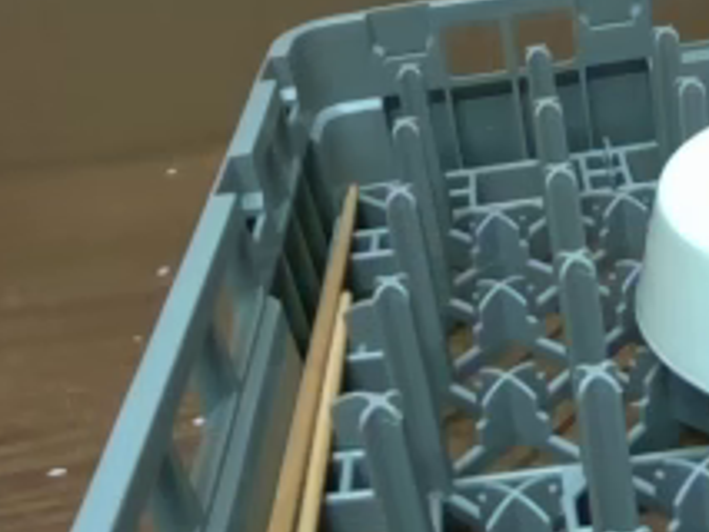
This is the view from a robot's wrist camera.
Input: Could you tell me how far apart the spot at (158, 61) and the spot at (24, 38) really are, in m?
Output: 0.078 m
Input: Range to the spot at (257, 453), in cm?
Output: That's 33.1 cm.
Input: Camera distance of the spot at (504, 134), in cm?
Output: Somewhere near 50.9 cm.
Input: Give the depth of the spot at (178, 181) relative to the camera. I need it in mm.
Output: Estimated at 634 mm.
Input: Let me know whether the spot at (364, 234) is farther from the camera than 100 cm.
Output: Nope.
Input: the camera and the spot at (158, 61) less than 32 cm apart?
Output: Nope.
